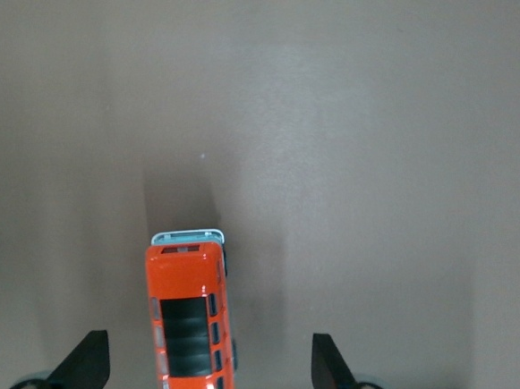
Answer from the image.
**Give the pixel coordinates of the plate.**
I can't see the plate here.

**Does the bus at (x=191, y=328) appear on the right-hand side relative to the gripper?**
no

